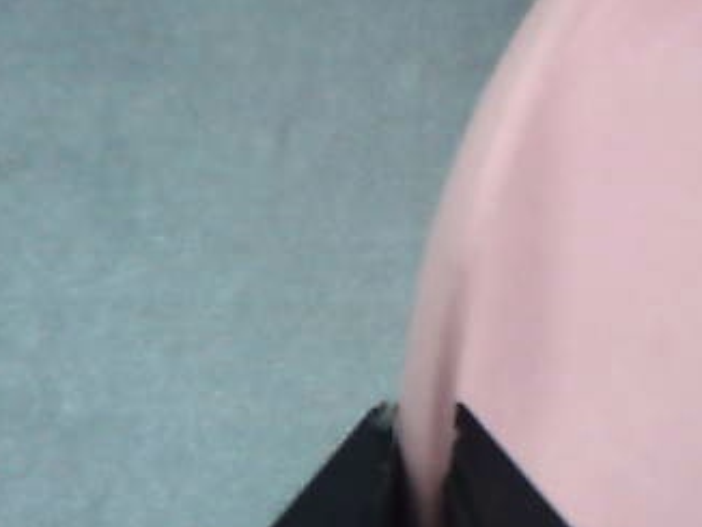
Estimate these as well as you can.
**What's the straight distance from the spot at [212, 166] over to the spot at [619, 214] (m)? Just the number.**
0.302

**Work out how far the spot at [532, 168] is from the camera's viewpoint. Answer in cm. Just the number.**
14.0

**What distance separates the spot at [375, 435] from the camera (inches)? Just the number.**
4.4

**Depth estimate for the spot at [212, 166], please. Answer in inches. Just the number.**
17.1

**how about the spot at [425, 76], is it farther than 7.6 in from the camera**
yes

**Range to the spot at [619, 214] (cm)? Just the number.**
15.3

